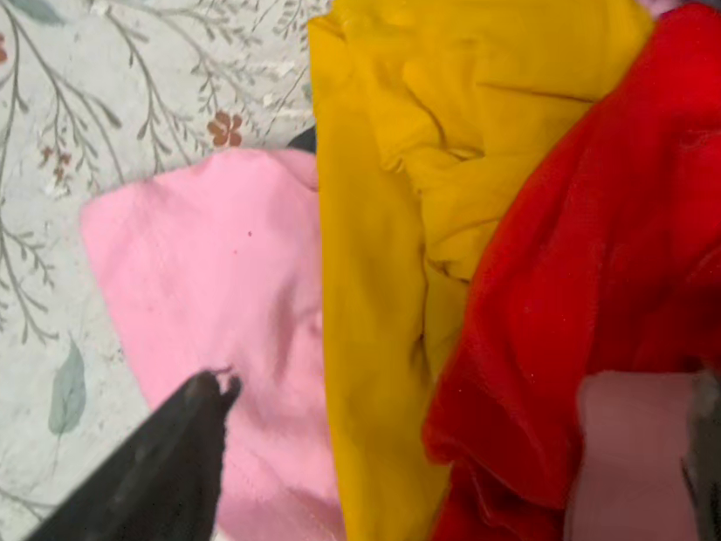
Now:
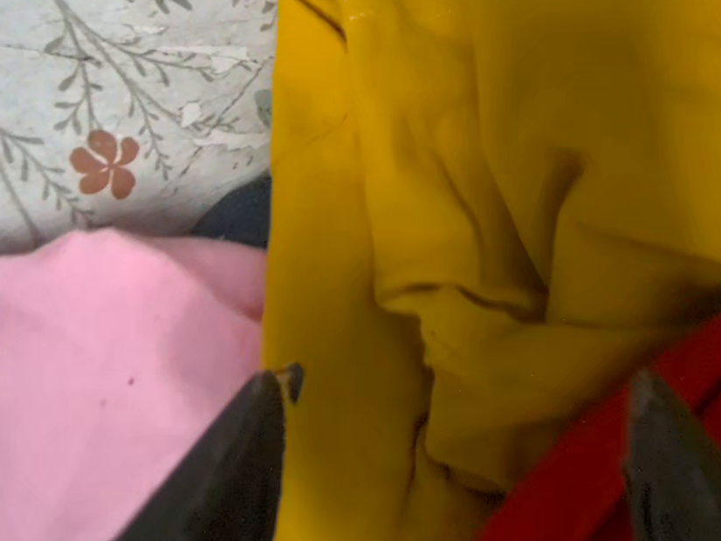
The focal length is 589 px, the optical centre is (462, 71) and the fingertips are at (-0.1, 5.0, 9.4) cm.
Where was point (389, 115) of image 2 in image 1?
[374, 64]
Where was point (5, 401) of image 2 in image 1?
[183, 258]
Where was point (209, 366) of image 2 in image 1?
[292, 221]
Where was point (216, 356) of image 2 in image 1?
[295, 214]
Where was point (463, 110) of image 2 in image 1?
[416, 57]
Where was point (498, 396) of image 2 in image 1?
[461, 202]
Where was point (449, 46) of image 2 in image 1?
[404, 30]
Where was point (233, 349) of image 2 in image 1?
[305, 209]
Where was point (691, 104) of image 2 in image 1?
[534, 12]
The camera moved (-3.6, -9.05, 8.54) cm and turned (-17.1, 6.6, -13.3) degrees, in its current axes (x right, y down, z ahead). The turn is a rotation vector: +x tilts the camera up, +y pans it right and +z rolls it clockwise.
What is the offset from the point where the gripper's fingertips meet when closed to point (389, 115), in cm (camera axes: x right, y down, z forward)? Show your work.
Match in image 1: (374, 64)
Lens distortion: small
With the camera's turn undone = (374, 64) rotated by (17.1, -6.6, 13.3) degrees = (322, -150)
Disparity in y = -150 - 115 = -265 px
Pixels from centre = -150 - 71 = -221 px
Depth = (focal length * move down - pixels from centre * move ahead) / disparity = (589 * (-9.05) - (-221) * 8.54) / (-265) = (-5330.45 - (-1887.34)) / (-265) = -3443.11 / (-265) = 13.0 cm
Right of the camera = (x - centre x) * depth / focal length = (389 - 462) * 13.0 / 589 = -1.6 cm
Down from the camera = (y - centre y) * depth / focal length = (115 - 71) * 13.0 / 589 = 1.0 cm
From the fingertips = (right, down, depth) - fingertips = (-1.6, 1.0, 13.0) - (-0.1, 5.0, 9.4) = (-1.5, -4.0, 3.6) cm
Would closing now pinch that exact spot? no
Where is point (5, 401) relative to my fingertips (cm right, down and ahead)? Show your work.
Match in image 1: (183, 258)
Lens distortion: small
With the camera's turn undone = (183, 258) rotated by (17.1, -6.6, 13.3) degrees = (89, 5)
Disparity in y = 5 - 401 = -396 px
Pixels from centre = 5 - 71 = -66 px
Depth = (focal length * move down - pixels from centre * move ahead) / disparity = (589 * (-9.05) - (-66) * 8.54) / (-396) = (-5330.45 - (-563.64)) / (-396) = -4766.81 / (-396) = 12.0 cm
Right of the camera ~ -9.3 cm
Down from the camera ~ 6.3 cm
From the fingertips = (right, down, depth) - fingertips = (-9.3, 6.3, 12.0) - (-0.1, 5.0, 9.4) = (-9.2, 1.3, 2.6) cm
Would closing now pinch that exact spot? no
